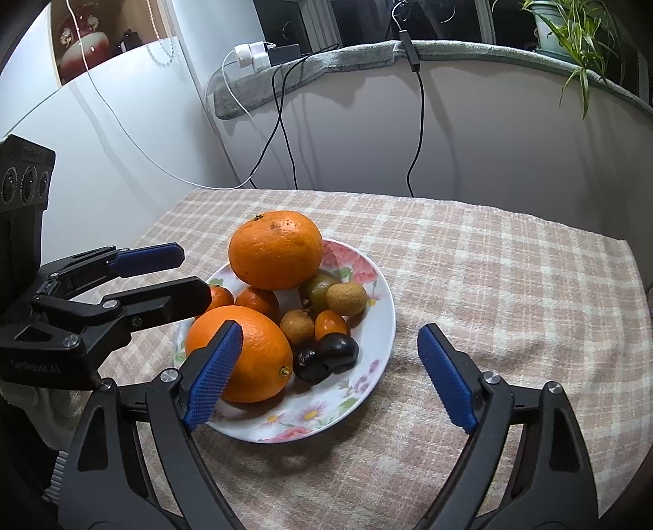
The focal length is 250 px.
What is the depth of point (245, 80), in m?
0.400
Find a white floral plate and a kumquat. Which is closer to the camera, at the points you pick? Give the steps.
White floral plate: at (367, 383), depth ≈ 12.8 cm
Kumquat: at (329, 324), depth ≈ 17.0 cm
Compare the depths: 12.8 < 17.0
Closer: white floral plate
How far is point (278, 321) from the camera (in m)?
0.197
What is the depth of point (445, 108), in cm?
30.8
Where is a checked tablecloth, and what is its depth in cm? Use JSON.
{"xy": [510, 285], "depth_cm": 17.8}
